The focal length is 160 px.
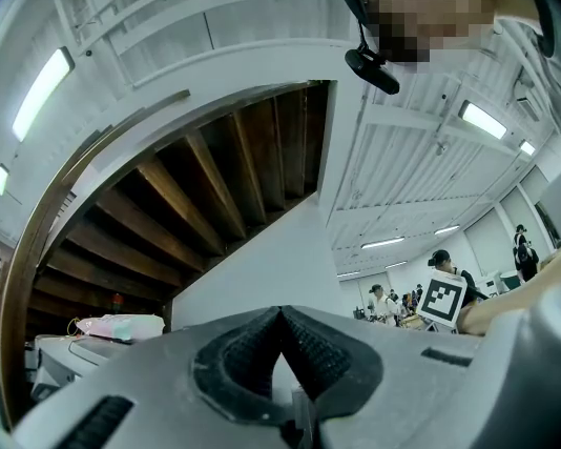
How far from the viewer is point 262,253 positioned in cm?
160.7

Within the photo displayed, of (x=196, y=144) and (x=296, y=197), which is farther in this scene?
(x=296, y=197)

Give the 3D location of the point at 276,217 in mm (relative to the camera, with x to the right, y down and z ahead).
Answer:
(-41, -83, 1765)

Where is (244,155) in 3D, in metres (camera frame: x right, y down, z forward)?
(-0.230, -0.446, 0.956)

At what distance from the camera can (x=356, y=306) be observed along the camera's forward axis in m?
5.237

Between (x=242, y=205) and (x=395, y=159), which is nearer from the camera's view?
(x=242, y=205)

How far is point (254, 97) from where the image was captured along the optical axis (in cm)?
71.8

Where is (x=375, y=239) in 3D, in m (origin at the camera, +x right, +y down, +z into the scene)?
(2.501, 0.377, 3.810)

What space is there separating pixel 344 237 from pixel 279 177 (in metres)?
2.725

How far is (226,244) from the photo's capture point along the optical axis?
5.353ft

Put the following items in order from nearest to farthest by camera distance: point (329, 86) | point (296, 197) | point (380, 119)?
point (329, 86) → point (380, 119) → point (296, 197)

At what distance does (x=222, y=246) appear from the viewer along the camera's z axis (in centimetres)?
153.7

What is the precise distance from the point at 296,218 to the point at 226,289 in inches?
42.72

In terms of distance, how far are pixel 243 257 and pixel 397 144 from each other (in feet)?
7.199

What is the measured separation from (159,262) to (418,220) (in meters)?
4.980

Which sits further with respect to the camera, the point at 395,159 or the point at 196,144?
the point at 395,159

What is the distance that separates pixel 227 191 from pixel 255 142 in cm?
42.2

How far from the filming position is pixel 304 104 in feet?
3.186

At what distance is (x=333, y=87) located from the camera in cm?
89.4

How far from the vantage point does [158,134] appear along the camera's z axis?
604mm

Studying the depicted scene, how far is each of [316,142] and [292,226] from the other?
2.994 ft

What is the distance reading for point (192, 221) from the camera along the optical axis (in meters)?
1.038

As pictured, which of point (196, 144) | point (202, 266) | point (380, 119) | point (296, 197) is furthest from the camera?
point (296, 197)
